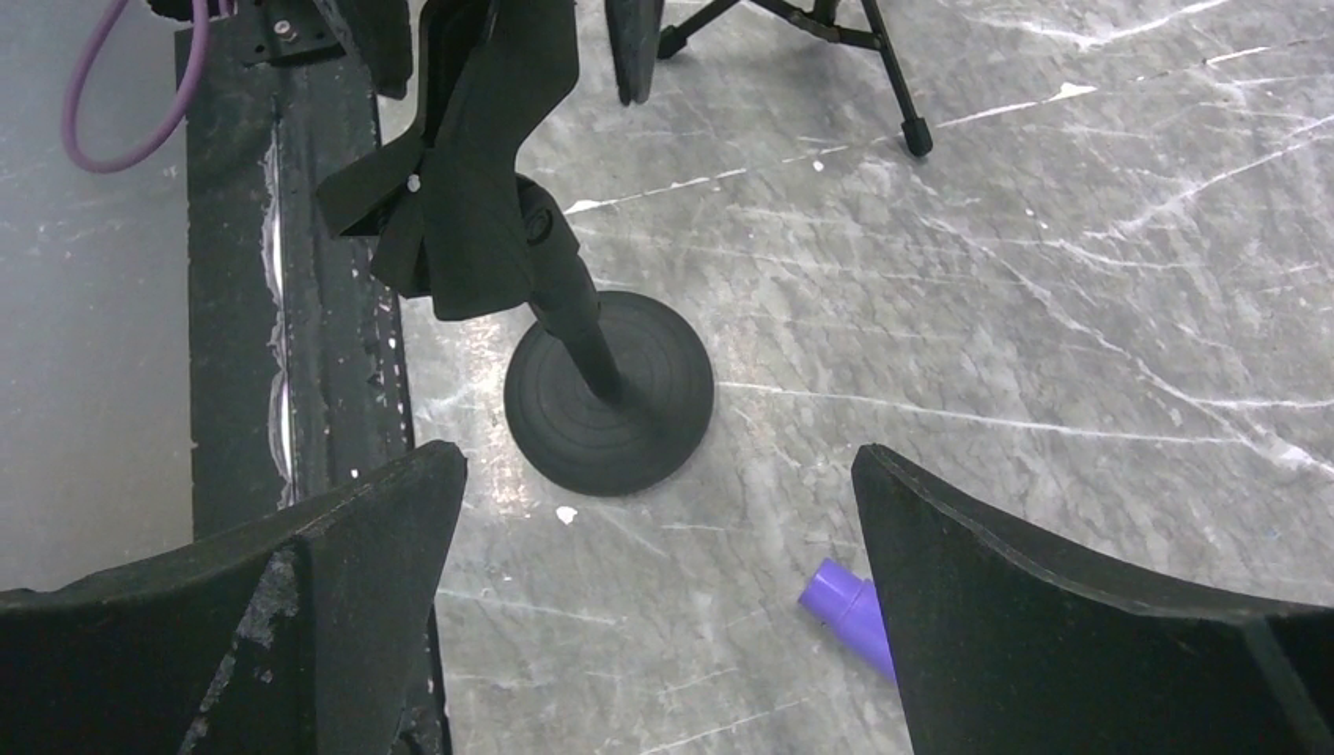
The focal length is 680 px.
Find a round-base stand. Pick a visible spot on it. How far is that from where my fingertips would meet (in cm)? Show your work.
Where the fingertips would meet: pixel (653, 460), depth ≈ 14.9 cm
Round-base stand: pixel (604, 447), depth ≈ 34.8 cm
Forward = object depth - fingertip depth = 34.8 - 14.9 = 19.9 cm
Right of the fingertips ≈ -3.2 cm
Down from the fingertips ≈ 1.8 cm
Straight-line distance = √(forward² + right² + down²) = √(19.9² + (-3.2)² + 1.8²) = 20.2 cm
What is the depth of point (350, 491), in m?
0.112
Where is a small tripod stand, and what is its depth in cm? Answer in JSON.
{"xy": [869, 40], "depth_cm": 37.8}
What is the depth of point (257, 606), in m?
0.080
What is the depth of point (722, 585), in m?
0.332
